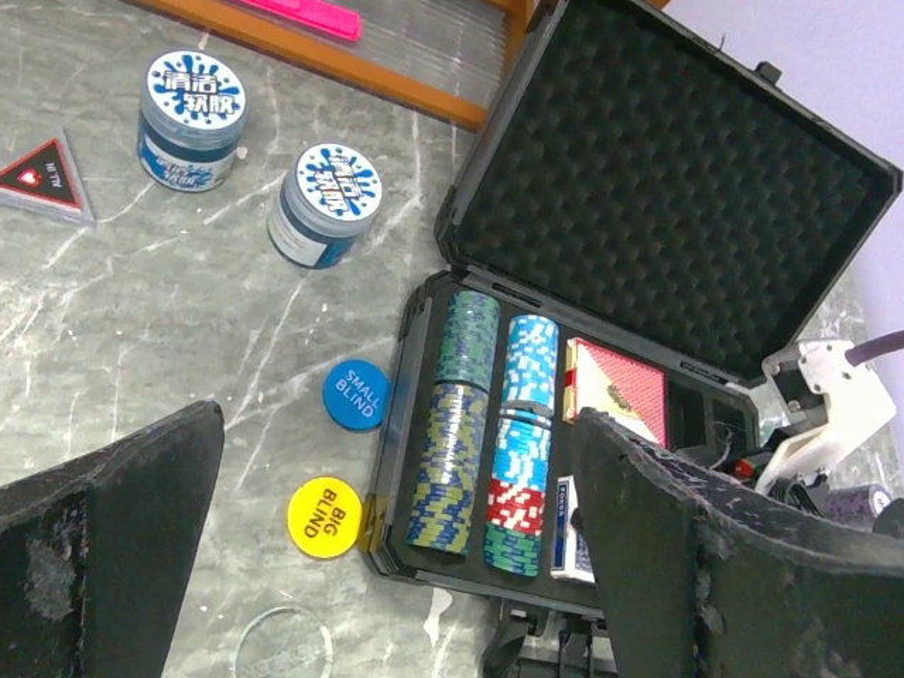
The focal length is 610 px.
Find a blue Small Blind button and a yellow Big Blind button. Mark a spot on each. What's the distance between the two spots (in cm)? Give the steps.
Blue Small Blind button: at (356, 394), depth ≈ 42.9 cm
Yellow Big Blind button: at (325, 517), depth ≈ 39.2 cm
Gap across the image ≈ 7.8 cm
Depth gap = 42.9 − 39.2 = 3.7 cm
Straight-line distance = √(gap across the image² + depth gap²) = √(7.8² + 3.7²) = 8.6 cm
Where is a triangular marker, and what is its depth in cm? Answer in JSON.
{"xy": [36, 180], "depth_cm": 37.8}
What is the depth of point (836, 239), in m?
0.52
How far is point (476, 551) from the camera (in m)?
0.38
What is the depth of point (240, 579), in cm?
36.3
